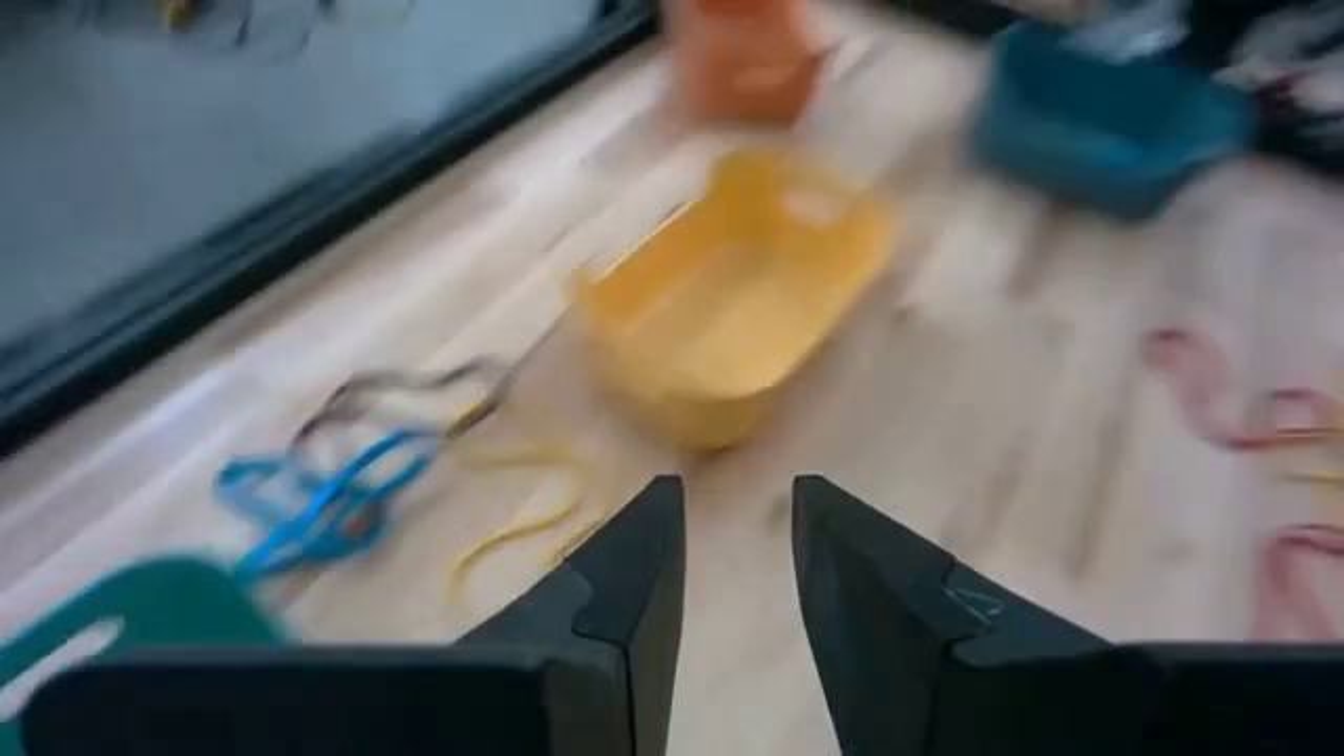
(1) Were the teal basket seen at (171, 601) exchanged with an item placed at the very middle of the picture, in which direction, left or right, would the teal basket seen at (171, 601) be carried?
a: right
b: left
Solution: a
(2) Splitting the image down the middle and listing items per half, on which half's list, left or right, does the teal basket seen at (171, 601) appear?
a: right
b: left
Solution: b
